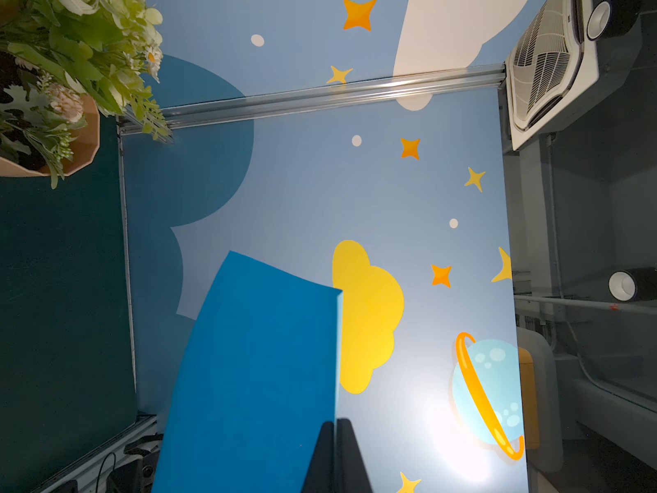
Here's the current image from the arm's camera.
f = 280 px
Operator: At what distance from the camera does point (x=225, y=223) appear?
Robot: 0.701 m
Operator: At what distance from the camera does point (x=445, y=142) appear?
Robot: 0.666 m
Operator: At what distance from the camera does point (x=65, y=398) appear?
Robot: 0.516 m
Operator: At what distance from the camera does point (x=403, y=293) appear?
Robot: 0.658 m
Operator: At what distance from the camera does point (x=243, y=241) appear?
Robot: 0.696 m
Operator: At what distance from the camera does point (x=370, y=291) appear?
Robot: 0.664 m
